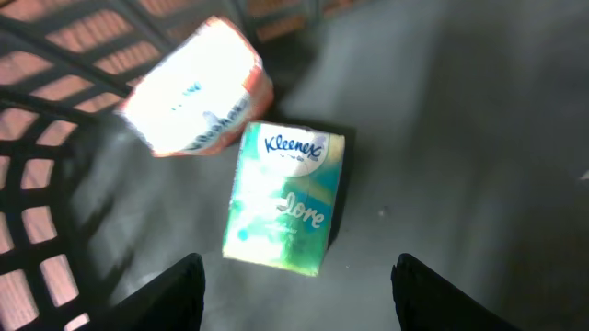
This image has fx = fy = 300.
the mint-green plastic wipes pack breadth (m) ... 0.053
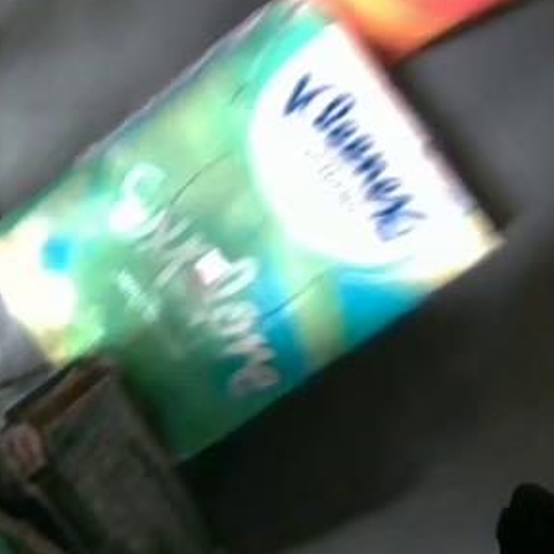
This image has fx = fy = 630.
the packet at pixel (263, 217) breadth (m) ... 0.068
